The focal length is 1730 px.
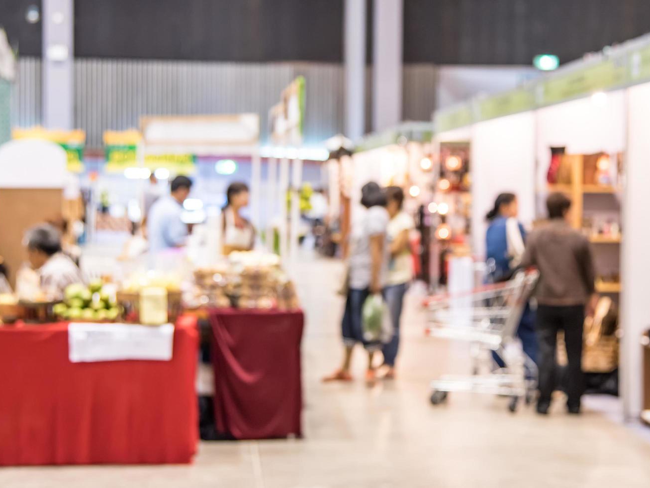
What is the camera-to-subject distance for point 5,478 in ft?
27.3

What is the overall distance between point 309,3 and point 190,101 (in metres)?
3.89

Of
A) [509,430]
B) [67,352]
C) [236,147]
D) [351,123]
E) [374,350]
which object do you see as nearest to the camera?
[67,352]

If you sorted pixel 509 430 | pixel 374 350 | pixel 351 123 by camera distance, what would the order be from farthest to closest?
pixel 351 123 → pixel 374 350 → pixel 509 430

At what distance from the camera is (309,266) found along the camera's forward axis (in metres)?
35.4

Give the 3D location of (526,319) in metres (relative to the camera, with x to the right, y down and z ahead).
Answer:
(1.46, 0.55, 12.54)

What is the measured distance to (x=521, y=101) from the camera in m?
14.3

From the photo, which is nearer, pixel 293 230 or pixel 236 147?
pixel 293 230

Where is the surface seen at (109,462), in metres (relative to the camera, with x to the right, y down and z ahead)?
(-1.10, 1.11, 8.77)

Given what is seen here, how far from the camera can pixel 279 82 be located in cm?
4365

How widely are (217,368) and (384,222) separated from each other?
3082 millimetres

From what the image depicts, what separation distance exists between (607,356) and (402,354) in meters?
3.67

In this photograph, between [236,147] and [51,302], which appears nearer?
[51,302]

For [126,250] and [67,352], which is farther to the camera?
[126,250]

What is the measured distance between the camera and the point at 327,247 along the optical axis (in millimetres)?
38892

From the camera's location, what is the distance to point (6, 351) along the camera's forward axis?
8.54 m

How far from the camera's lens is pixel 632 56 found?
10.5m

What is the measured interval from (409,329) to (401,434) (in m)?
8.59

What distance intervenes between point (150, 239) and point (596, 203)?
3860 millimetres

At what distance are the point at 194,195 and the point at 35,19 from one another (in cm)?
898

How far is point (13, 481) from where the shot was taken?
823cm

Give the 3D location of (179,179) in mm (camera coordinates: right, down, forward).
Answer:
(-1195, -530, 14192)

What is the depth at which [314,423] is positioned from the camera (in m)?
10.7
